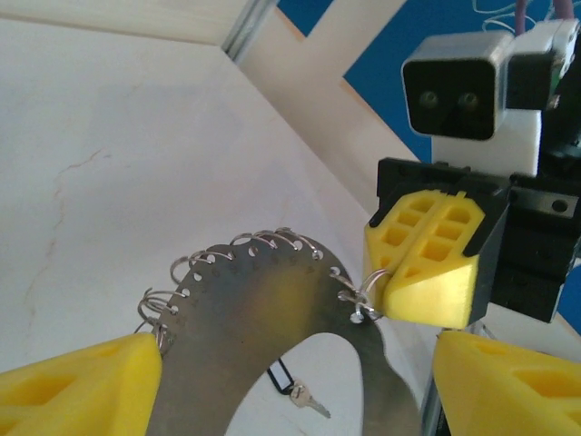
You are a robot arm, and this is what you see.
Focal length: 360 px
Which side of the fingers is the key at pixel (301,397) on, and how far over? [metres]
Right by 0.008 metres.

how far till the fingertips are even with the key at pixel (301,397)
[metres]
Approx. 0.178 metres.

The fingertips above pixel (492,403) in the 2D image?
Yes.

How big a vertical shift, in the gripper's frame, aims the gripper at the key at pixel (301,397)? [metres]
Down by 0.250 metres.

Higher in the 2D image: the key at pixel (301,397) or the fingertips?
The fingertips.

